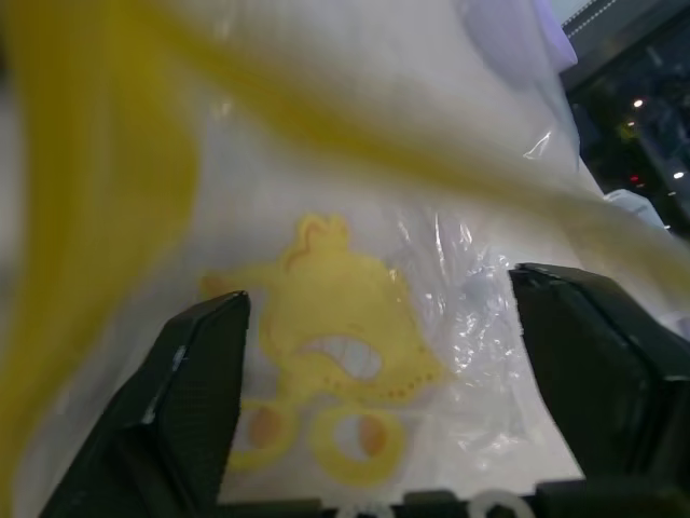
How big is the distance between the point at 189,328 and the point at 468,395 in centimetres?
10.8

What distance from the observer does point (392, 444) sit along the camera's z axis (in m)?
0.12

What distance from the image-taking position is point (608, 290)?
0.07 meters

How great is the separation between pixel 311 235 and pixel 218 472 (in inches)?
3.37

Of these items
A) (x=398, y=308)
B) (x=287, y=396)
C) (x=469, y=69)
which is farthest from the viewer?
(x=469, y=69)

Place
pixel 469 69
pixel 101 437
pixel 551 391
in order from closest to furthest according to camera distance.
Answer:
pixel 101 437 < pixel 551 391 < pixel 469 69

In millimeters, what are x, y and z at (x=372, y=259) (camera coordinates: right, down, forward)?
(10, 1, 155)

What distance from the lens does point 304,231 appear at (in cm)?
14.7

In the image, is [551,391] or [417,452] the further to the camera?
[417,452]

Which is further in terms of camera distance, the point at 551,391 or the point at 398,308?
the point at 398,308

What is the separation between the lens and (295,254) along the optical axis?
141 millimetres

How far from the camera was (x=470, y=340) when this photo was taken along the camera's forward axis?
6.39 inches

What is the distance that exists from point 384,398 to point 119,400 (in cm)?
8.3

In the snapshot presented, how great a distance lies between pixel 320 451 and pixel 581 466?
0.06 meters

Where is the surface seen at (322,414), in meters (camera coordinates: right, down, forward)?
(-0.006, 0.043, 0.115)

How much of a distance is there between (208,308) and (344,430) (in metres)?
0.06

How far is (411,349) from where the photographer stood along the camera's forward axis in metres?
0.14

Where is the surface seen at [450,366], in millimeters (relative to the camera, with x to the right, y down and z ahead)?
(37, 39, 151)

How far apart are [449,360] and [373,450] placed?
0.05m

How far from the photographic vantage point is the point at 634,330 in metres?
0.07

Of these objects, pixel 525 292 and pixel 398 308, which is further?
pixel 398 308

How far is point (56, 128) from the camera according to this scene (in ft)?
0.48

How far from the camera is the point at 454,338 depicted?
159mm
